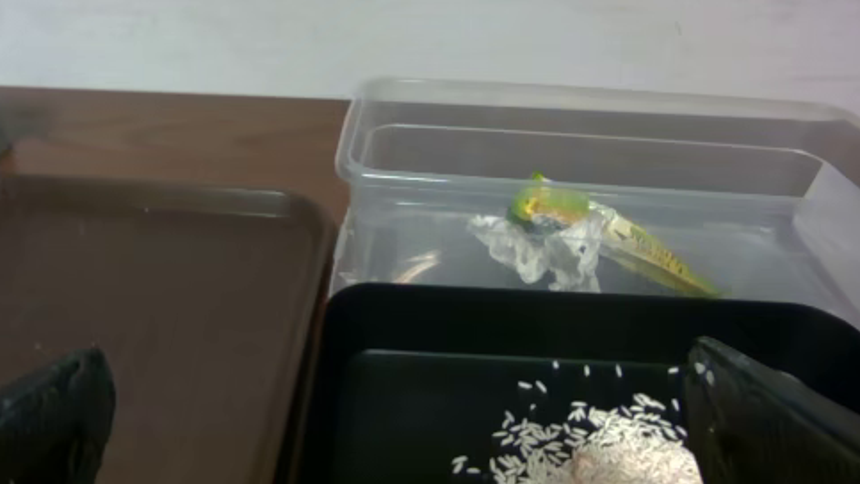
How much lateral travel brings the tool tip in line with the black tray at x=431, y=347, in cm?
right by 2.5cm
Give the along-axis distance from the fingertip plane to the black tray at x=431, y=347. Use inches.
about 7.0in
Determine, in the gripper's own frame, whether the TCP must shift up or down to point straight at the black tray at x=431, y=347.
down
